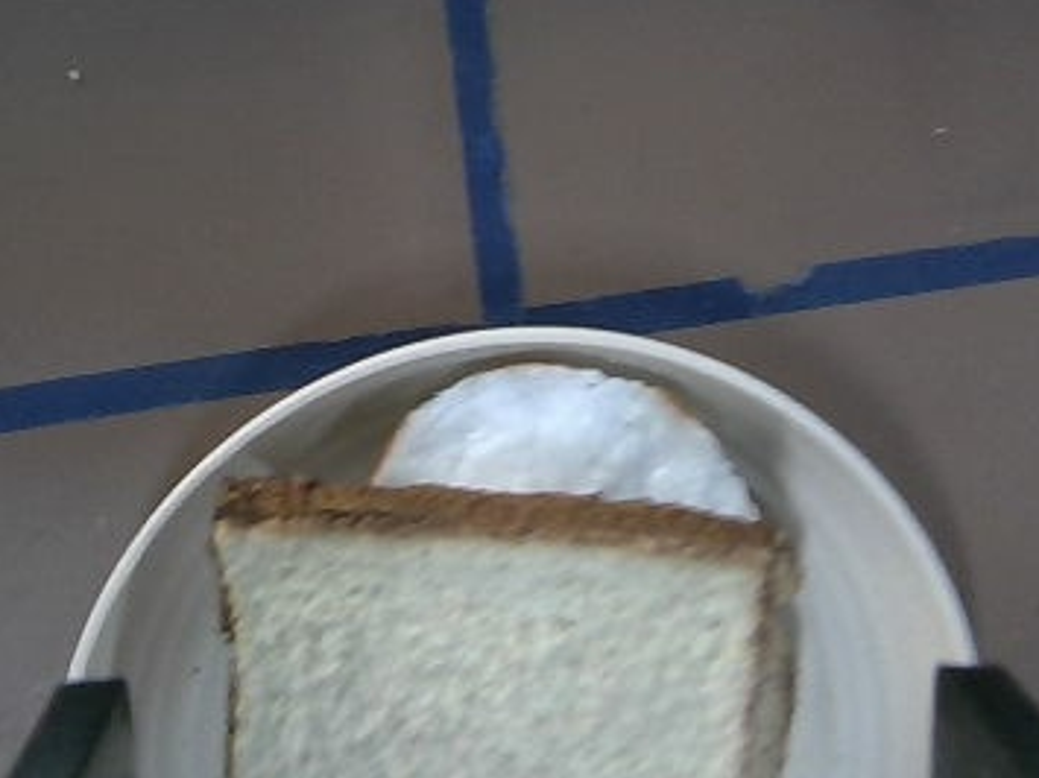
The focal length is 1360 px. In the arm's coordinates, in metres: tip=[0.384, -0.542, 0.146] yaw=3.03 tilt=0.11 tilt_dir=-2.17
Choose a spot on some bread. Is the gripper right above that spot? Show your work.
Bread: at (516, 700)
Where the gripper would land: (457, 513)
Error right in the image ~ 0.011 m
Error up in the image ~ -0.038 m
Image right, in the arm's axes = (cos(yaw), sin(yaw)) = (cos(3.03), sin(3.03)) = (-0.994, 0.111)
Image up, in the arm's axes = (-sin(yaw), cos(yaw)) = (-0.111, -0.994)
Move = error right * image right + error up * image up = 0.011 * (-0.994, 0.111) + (-0.038) * (-0.111, -0.994) = (-0.007, 0.039) m
Goal = tip + move = (0.384, -0.542) + (-0.007, 0.039) = (0.377, -0.503) m
Distance to move = sqrt((-0.007)**2 + 0.039**2) = 0.040 m
Lined up (within 0.02 m)? 0.040 >= 0.02, so no
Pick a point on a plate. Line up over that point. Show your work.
Plate: at (879, 612)
Where the gripper would land: (457, 513)
Error right in the image ~ 0.095 m
Error up in the image ~ -0.032 m
Image right, in the arm's axes = (cos(yaw), sin(yaw)) = (cos(3.03), sin(3.03)) = (-0.994, 0.111)
Image up, in the arm's axes = (-sin(yaw), cos(yaw)) = (-0.111, -0.994)
Move = error right * image right + error up * image up = 0.095 * (-0.994, 0.111) + (-0.032) * (-0.111, -0.994) = (-0.091, 0.042) m
Goal = tip + move = (0.384, -0.542) + (-0.091, 0.042) = (0.293, -0.500) m
Distance to move = sqrt((-0.091)**2 + 0.042**2) = 0.100 m
Lined up before the move (within 0.02 m)? 0.100 >= 0.02, so no
